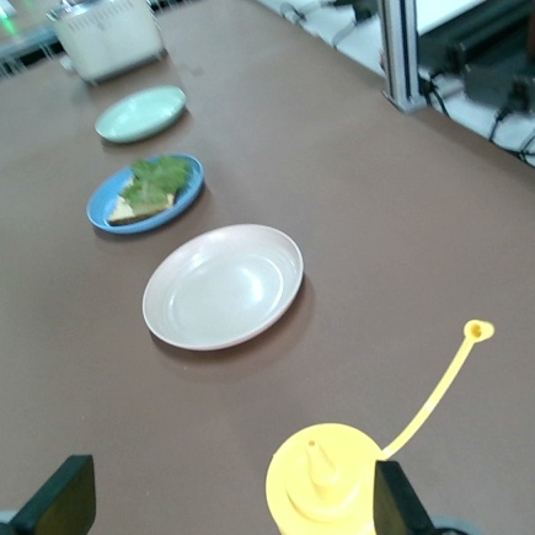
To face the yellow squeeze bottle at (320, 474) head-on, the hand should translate 1.3 inches right and 1.0 inches down.
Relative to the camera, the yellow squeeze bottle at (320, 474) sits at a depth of 8.4 inches.
